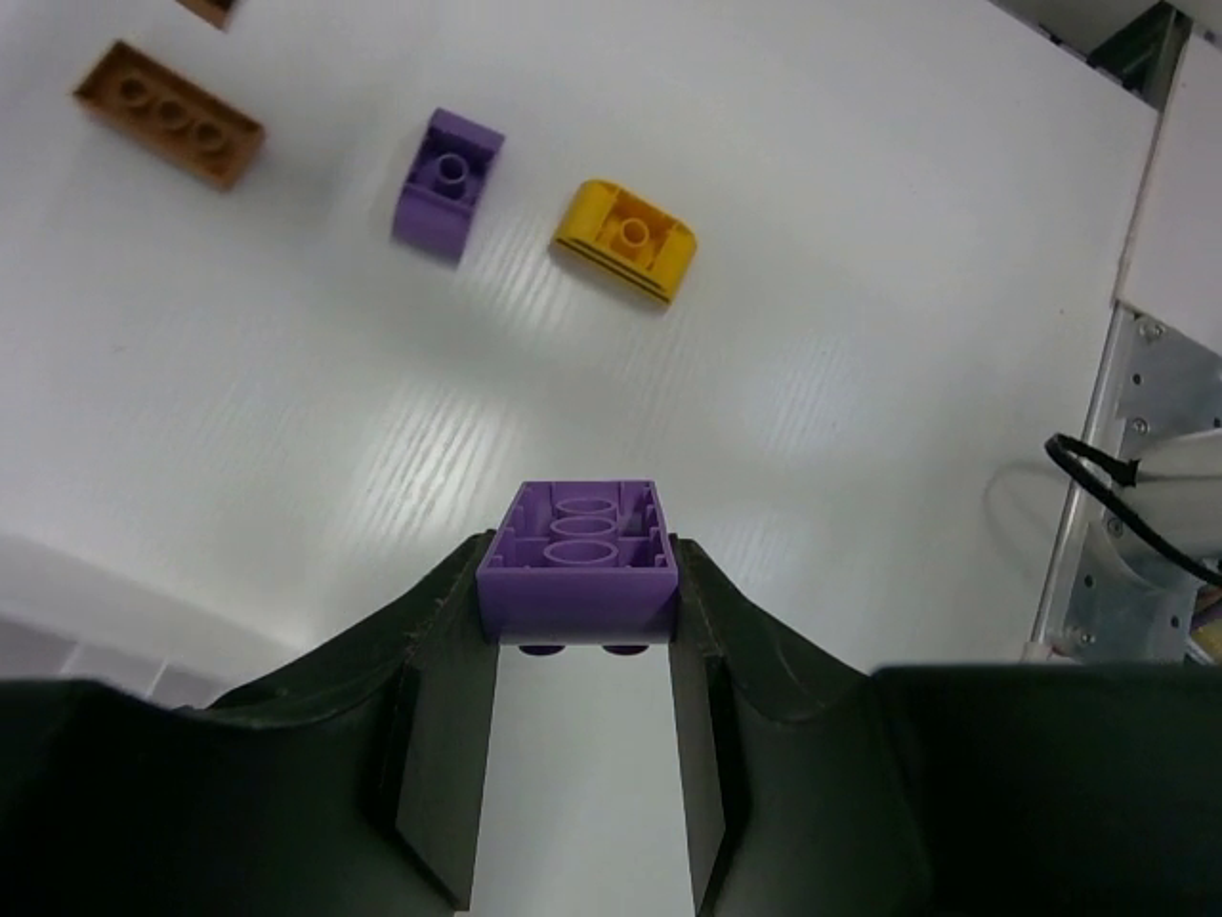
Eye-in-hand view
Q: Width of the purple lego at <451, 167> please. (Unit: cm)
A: approximately 3.0 cm
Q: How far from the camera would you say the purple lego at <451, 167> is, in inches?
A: approximately 12.6 in
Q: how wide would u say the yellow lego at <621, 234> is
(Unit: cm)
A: approximately 3.6 cm
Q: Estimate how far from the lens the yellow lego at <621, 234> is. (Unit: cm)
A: approximately 33.4 cm
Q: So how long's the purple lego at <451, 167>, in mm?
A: approximately 58 mm
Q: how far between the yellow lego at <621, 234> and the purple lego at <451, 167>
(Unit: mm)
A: approximately 79 mm
